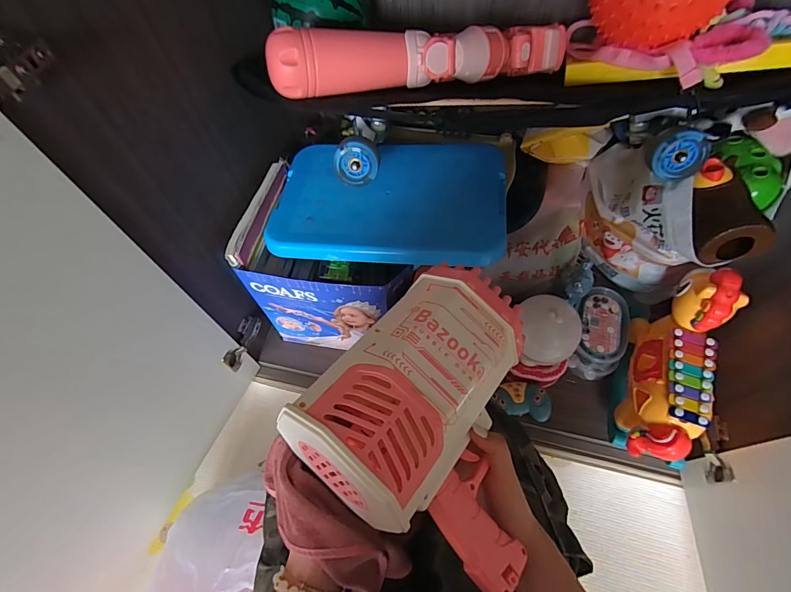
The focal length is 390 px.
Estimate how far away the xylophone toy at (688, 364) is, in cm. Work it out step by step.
Edge pixels: (706, 268), (648, 456)
Physical size ≈ 30.6 cm
Size in the image = sqrt((706 - 648)^2 + (456 - 268)^2) = 197 px
Distance from the camera = focal length * physical size / size in the image = 390 * 30.6 / 197 = 60.6 cm
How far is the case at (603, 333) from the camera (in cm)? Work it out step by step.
Edge pixels: (608, 287), (592, 380)
Physical size ≈ 17.9 cm
Size in the image = sqrt((608 - 592)^2 + (380 - 287)^2) = 94 px
Distance from the camera = focal length * physical size / size in the image = 390 * 17.9 / 94 = 74.3 cm
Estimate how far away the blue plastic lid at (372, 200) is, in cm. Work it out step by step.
Edge pixels: (267, 220), (506, 226)
Physical size ≈ 38.4 cm
Size in the image = sqrt((506 - 267)^2 + (226 - 220)^2) = 239 px
Distance from the camera = focal length * physical size / size in the image = 390 * 38.4 / 239 = 62.7 cm
